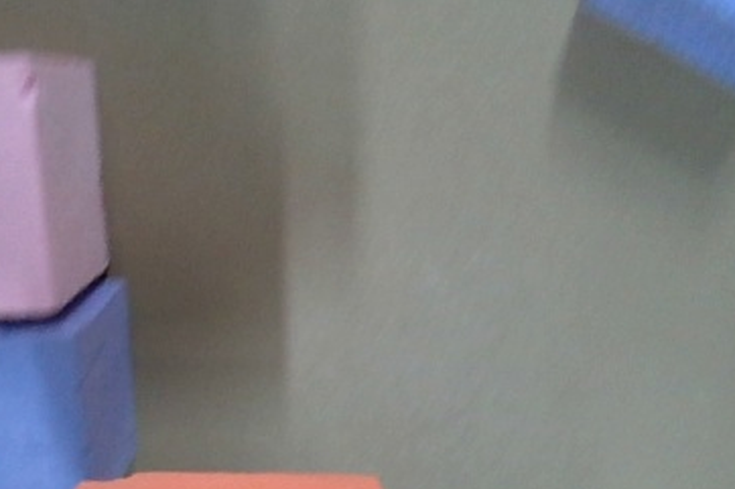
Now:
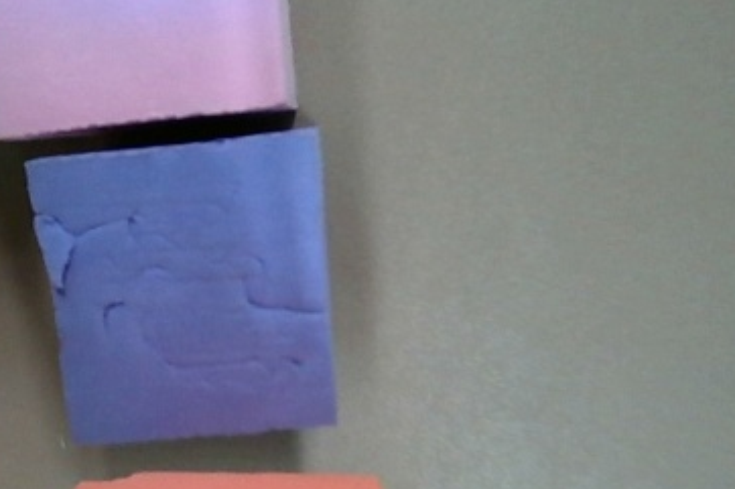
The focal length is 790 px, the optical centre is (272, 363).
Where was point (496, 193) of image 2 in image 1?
[266, 338]
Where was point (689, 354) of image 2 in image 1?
[418, 469]
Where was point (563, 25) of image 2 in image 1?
[318, 217]
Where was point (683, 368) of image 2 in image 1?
[413, 479]
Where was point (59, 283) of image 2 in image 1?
out of view
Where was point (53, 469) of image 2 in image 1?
out of view
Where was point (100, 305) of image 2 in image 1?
out of view
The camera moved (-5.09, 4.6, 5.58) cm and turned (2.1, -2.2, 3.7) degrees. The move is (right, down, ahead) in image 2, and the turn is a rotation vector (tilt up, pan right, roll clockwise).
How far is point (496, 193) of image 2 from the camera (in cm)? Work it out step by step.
Match in image 1: (266, 338)
Lens distortion: small
Corrected for the turn = (266, 338) rotated by (-2.1, 2.2, -3.7) degrees = (296, 366)
Disparity in x = 296 - 496 = -200 px
Pixels from centre = 296 - 272 = 24 px
Depth = (focal length × move right - pixels from centre × move ahead) / disparity = (790 × (-5.09) - 24 × 5.58) / (-200) = (-4021.1 - 133.92) / (-200) = -4155.02 / (-200) = 20.8 cm
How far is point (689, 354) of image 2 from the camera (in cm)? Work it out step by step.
Match in image 1: (418, 469)
Lens distortion: small
Corrected for the turn = (418, 469) rotated by (-2.1, 2.2, -3.7) degrees = (458, 489)
Disparity in x = 458 - 689 = -231 px
Pixels from centre = 458 - 272 = 186 px
Depth = (focal length × move right - pixels from centre × move ahead) / disparity = (790 × (-5.09) - 186 × 5.58) / (-231) = (-4021.1 - 1037.88) / (-231) = -5058.98 / (-231) = 21.9 cm
